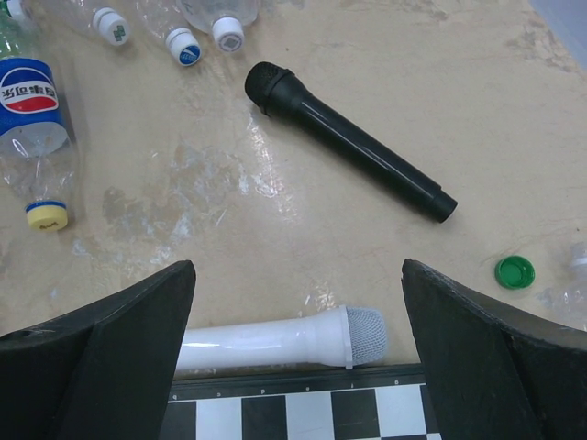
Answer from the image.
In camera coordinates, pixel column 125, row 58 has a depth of 405 millimetres.
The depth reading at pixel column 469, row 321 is 92 millimetres.
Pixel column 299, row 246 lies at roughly 341 millimetres from the camera.
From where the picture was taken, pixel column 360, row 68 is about 396 millimetres away.
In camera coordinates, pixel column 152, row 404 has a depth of 108 millimetres.
